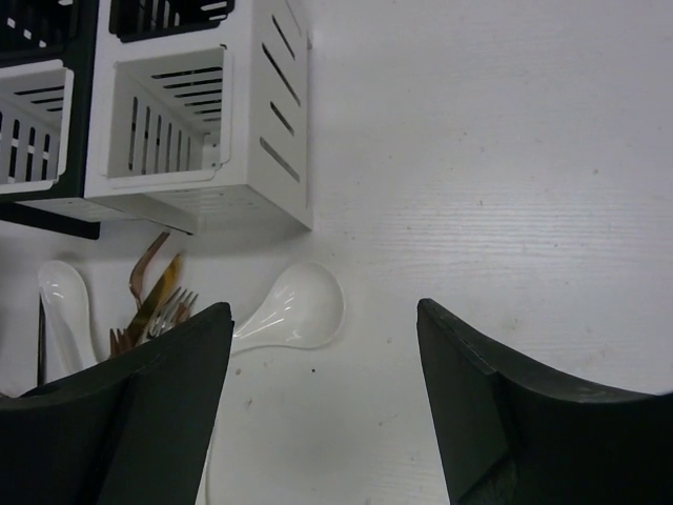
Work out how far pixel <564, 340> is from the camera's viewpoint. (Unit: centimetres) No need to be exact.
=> 30 centimetres.
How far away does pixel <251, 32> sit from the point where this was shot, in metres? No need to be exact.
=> 0.24 metres.
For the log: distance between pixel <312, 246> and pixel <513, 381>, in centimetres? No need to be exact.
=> 28 centimetres.
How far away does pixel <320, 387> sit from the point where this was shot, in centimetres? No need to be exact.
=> 33 centimetres.
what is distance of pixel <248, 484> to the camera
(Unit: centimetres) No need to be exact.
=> 33 centimetres.
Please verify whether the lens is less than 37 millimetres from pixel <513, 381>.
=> Nope.
